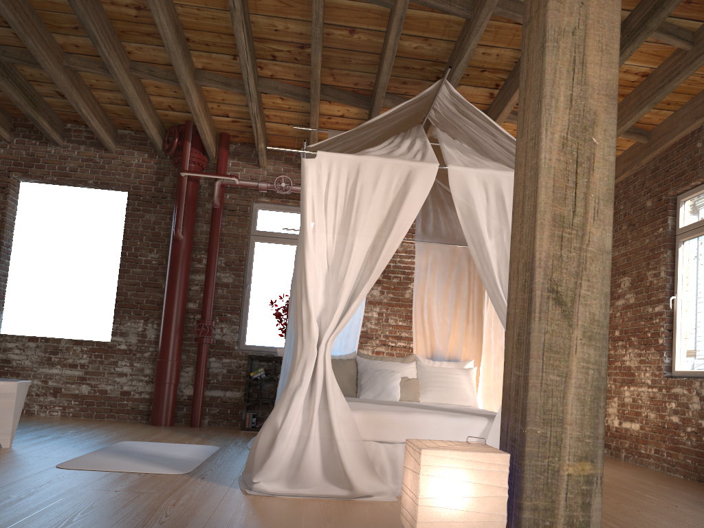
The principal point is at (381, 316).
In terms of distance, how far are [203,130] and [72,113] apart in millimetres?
1688

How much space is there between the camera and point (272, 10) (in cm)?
476

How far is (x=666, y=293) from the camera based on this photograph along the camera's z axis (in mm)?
5907

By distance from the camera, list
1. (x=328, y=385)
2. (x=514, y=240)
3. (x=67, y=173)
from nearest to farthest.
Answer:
(x=514, y=240), (x=328, y=385), (x=67, y=173)

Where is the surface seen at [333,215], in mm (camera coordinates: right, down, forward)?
(-312, -636, 3820)

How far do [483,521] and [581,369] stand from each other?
62 centimetres

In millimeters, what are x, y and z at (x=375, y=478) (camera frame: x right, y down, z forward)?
(-39, 971, 3641)

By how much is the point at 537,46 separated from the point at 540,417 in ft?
4.55

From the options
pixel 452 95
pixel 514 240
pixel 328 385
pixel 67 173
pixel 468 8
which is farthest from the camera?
pixel 67 173

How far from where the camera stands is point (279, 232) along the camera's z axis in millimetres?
7330

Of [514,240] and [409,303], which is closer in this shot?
[514,240]

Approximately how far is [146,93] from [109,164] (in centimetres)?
128

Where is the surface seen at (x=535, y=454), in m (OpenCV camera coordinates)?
(0.53, 0.47, 2.07)

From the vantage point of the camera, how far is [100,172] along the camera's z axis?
707 cm

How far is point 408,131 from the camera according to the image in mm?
4521

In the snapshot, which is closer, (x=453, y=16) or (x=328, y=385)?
(x=328, y=385)

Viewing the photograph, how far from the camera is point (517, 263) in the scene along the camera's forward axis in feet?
7.60

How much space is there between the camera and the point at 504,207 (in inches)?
154

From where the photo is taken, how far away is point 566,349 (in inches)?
83.3

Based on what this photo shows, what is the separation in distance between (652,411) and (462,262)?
2.37 metres

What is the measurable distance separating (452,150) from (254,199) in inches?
143

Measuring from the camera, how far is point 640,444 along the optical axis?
6130 mm
